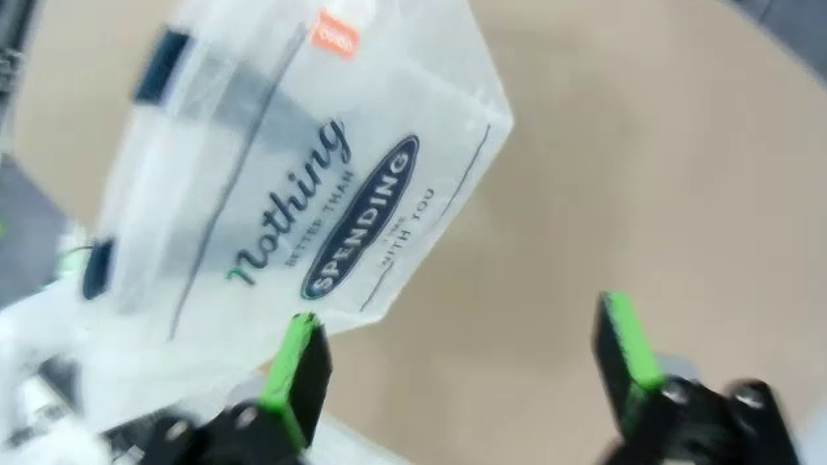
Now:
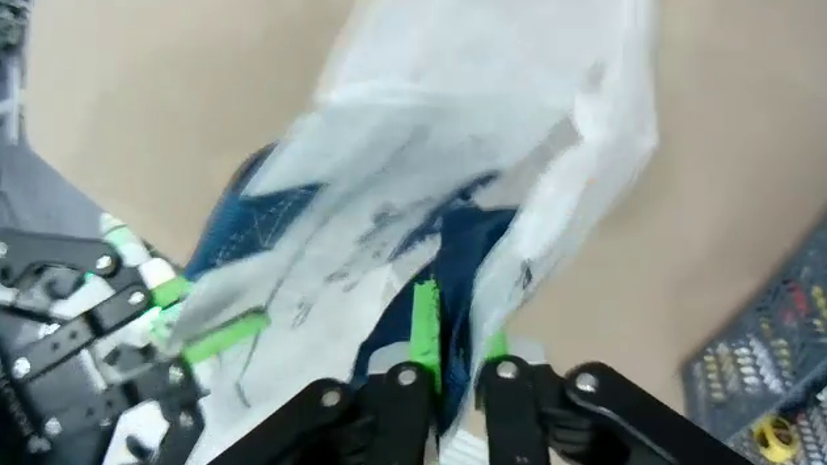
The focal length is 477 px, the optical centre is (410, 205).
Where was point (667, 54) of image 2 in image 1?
[527, 62]
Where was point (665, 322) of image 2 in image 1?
[552, 318]
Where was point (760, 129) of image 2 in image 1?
[621, 122]
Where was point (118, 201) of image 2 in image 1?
[79, 203]
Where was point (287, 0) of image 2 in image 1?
hidden
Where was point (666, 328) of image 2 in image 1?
[555, 324]
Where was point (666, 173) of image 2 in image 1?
[534, 166]
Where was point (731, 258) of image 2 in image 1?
[611, 249]
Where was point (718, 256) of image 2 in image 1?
[597, 246]
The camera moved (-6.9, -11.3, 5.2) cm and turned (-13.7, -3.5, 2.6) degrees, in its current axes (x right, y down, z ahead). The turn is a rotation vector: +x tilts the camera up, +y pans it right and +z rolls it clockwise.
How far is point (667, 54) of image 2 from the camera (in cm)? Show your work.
Match in image 1: (527, 62)
Lens distortion: too large to triangulate
Depth by eye ≈ 30.1 cm
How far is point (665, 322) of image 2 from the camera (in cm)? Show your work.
Match in image 1: (552, 318)
Lens distortion: too large to triangulate
Depth by eye ≈ 39.0 cm
